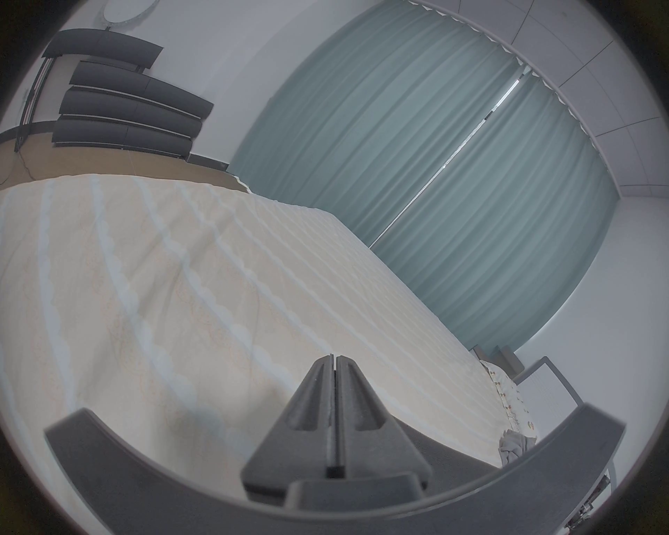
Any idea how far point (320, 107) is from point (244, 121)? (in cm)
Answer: 74.7 centimeters
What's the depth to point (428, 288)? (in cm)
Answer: 130.3 centimeters
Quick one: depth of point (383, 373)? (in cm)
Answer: 26.6 centimeters
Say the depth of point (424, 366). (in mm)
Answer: 389 millimeters
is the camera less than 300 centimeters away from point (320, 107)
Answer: yes
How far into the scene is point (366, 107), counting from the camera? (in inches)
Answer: 44.4 inches
